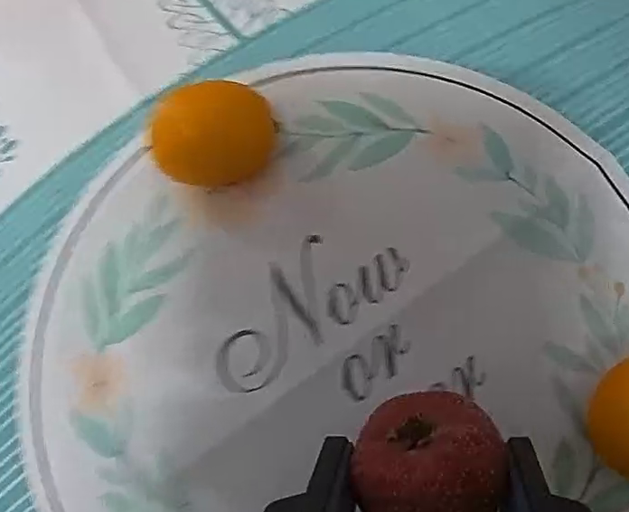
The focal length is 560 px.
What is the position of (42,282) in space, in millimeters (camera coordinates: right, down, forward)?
(-88, 6, 163)

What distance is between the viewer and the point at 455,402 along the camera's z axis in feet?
0.36

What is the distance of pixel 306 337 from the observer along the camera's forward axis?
147 millimetres

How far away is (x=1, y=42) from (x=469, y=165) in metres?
0.21

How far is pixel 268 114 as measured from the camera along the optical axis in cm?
15.3

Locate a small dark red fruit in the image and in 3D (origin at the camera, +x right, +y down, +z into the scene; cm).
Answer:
(428, 477), at (2.0, 4.1, 9.5)

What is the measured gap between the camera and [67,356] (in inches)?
6.04

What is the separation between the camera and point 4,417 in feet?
0.49

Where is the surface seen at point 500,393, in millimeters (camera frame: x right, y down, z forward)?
(48, 36, 135)

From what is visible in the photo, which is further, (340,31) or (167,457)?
(340,31)

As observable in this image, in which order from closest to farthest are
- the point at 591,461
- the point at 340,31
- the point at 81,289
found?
the point at 591,461, the point at 81,289, the point at 340,31

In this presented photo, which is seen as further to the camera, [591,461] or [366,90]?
[366,90]

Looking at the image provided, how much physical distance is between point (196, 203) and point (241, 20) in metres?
0.08

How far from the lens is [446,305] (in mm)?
145

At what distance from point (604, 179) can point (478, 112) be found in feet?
0.15

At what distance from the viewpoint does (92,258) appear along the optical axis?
0.16 m

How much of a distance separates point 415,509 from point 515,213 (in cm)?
9.3

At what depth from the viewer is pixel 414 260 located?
0.15 metres
